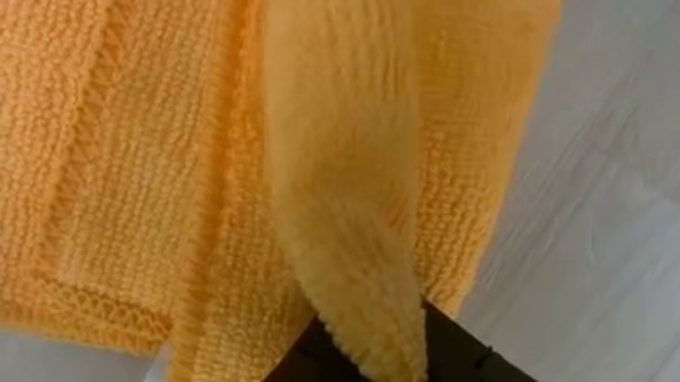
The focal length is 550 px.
distance camera the spot at pixel column 68, row 83
=> Around 0.11 meters.
distance camera the spot at pixel column 566, row 297
=> Around 0.12 meters.
distance camera the spot at pixel column 510, row 278
=> Around 0.12 meters.
distance camera the spot at pixel column 431, row 243
=> Around 0.11 meters.
distance camera the spot at pixel column 4, row 170
=> Around 0.11 meters.
distance camera the spot at pixel column 180, row 219
=> Around 0.11 meters.
How far is the spot at pixel column 655, row 12 from where the picture was taken?
=> Maybe 0.12 meters.
Could you tell me how far apart the spot at pixel column 180, row 219 and the spot at pixel column 68, row 83 really are?
=> That's roughly 0.03 meters.
